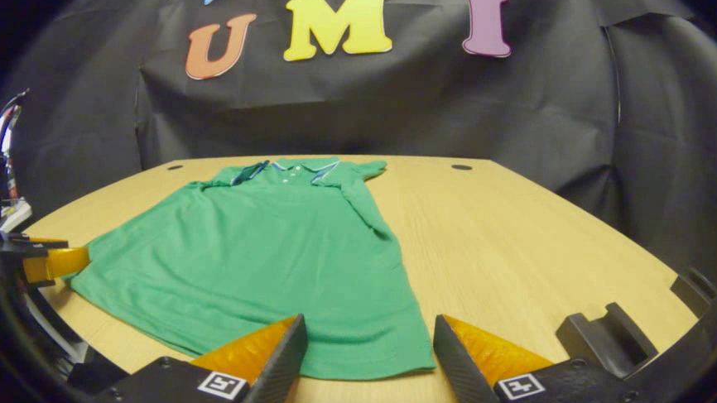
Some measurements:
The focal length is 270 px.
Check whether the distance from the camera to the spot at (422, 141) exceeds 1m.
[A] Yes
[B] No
B
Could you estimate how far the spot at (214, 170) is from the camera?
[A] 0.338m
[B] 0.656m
B
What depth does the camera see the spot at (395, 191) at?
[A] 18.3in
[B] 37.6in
A
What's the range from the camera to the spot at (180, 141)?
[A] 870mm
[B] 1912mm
A
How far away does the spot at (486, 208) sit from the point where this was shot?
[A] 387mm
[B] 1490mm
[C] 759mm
A
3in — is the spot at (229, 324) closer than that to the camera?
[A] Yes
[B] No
B
